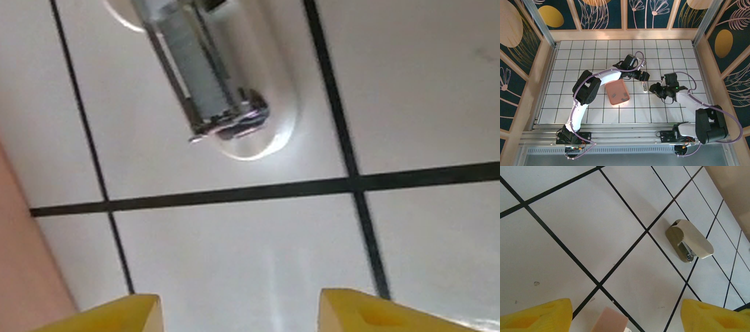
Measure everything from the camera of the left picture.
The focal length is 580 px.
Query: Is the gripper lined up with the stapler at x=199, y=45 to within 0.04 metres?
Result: Yes.
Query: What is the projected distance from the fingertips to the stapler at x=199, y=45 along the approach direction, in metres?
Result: ~0.062 metres.
